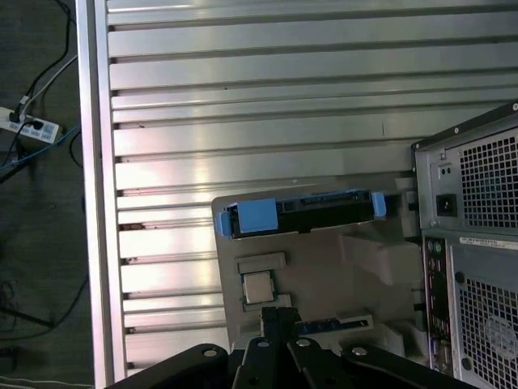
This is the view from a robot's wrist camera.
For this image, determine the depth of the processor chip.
35.8 cm

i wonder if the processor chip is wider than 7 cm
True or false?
False

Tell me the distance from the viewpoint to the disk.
22.4 cm

